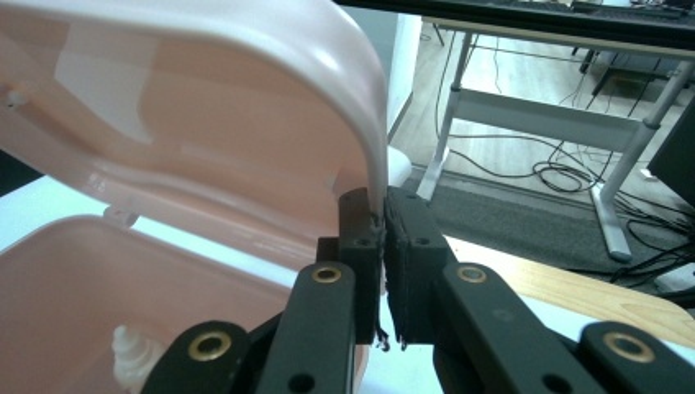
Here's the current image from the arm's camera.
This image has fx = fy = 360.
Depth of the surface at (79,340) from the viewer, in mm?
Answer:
266 millimeters
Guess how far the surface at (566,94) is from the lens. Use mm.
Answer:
2302 millimeters
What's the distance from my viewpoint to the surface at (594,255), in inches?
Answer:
52.5 inches
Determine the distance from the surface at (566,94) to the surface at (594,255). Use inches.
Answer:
55.2 inches
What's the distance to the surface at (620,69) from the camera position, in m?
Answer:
2.107 meters
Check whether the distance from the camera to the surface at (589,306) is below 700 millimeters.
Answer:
yes
